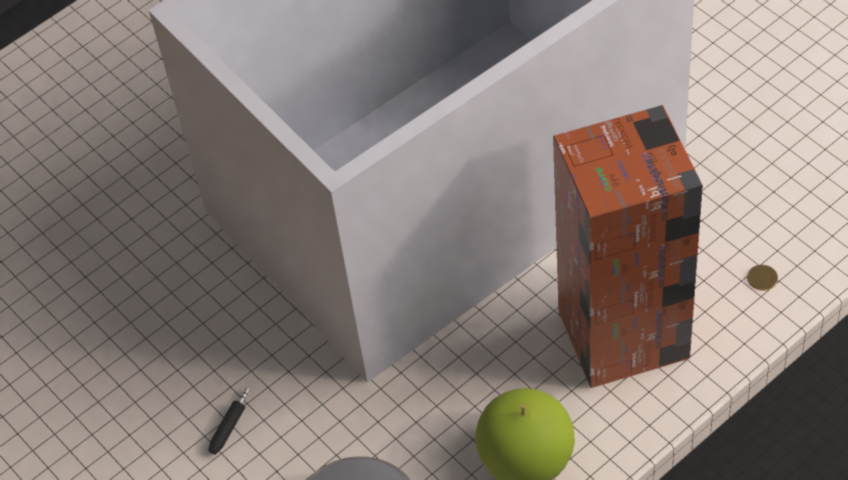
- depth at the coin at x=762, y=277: 1.3m
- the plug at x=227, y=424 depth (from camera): 1.3m
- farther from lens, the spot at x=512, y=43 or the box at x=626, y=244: the spot at x=512, y=43
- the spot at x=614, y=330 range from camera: 1.2m
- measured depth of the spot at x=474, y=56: 1.5m
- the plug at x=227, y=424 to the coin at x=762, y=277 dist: 0.4m
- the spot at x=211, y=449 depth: 1.3m
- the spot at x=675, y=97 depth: 1.3m
